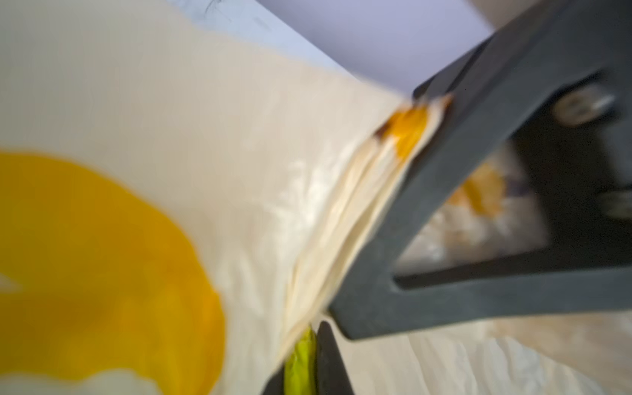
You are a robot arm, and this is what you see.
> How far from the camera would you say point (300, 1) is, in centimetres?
approx. 51.4 centimetres
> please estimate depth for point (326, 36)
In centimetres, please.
approx. 53.6 centimetres
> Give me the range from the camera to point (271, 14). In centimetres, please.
approx. 48.2 centimetres
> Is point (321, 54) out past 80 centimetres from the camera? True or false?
false
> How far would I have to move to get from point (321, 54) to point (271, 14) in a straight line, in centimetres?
approx. 12.0 centimetres
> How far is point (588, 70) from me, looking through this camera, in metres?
approx. 0.047 metres
